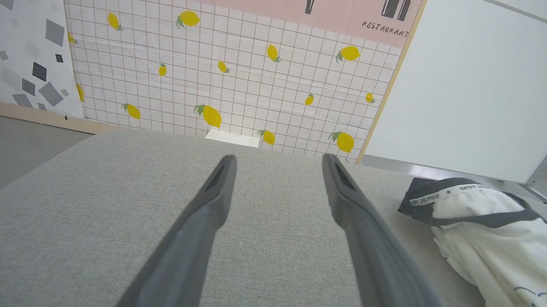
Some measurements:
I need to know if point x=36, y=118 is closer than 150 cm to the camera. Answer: Yes
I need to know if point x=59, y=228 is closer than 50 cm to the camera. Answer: Yes
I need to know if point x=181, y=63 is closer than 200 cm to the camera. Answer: Yes
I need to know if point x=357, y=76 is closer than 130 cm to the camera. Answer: Yes
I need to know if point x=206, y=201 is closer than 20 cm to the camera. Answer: Yes
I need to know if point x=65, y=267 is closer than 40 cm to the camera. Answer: Yes
